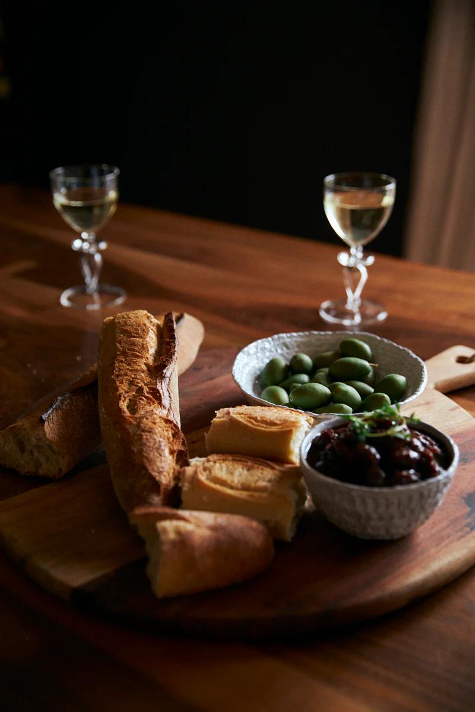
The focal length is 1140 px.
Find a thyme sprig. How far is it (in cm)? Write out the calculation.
Position in the image: (379, 415)
Edges: (342, 416), (420, 421)
Apparent size = sqrt((420 - 342)**2 + (421 - 416)**2) = 78 px
Actual size ~ 4.6 cm
Distance = focal length * actual size / apparent size = 1140 * 4.6 / 78 = 67.2 cm
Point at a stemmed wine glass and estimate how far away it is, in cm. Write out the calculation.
Position in the image: (357, 229)
Edges: (351, 324), (361, 172)
Apparent size = sqrt((361 - 351)**2 + (324 - 172)**2) = 152 px
Actual size ~ 13.4 cm
Distance = focal length * actual size / apparent size = 1140 * 13.4 / 152 = 100.5 cm
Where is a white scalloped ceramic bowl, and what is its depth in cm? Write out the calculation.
Position in the image: (317, 345)
Edges: (235, 359), (423, 361)
Apparent size = sqrt((423 - 235)**2 + (361 - 359)**2) = 188 px
Actual size ~ 14.0 cm
Distance = focal length * actual size / apparent size = 1140 * 14.0 / 188 = 84.9 cm
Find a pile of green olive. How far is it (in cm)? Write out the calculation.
Position in the image: (331, 381)
Edges: (258, 381), (407, 384)
Apparent size = sqrt((407 - 258)**2 + (384 - 381)**2) = 149 px
Actual size ~ 10.6 cm
Distance = focal length * actual size / apparent size = 1140 * 10.6 / 149 = 81.1 cm
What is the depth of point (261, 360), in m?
0.857
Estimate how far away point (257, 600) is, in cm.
63.3
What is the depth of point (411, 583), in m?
0.639
